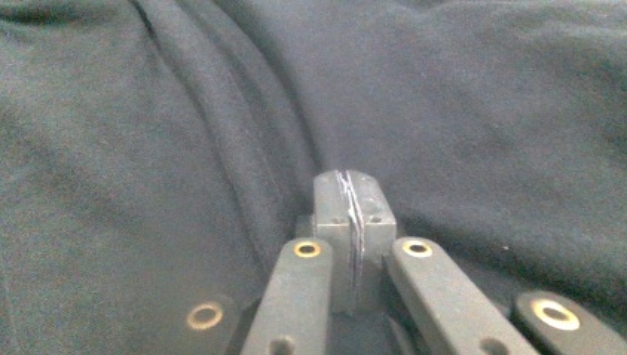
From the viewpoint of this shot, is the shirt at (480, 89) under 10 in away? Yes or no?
yes
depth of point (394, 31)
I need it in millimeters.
181 mm
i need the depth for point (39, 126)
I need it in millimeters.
146 mm
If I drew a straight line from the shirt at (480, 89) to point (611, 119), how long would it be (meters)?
0.053 m
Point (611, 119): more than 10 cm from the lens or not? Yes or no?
yes
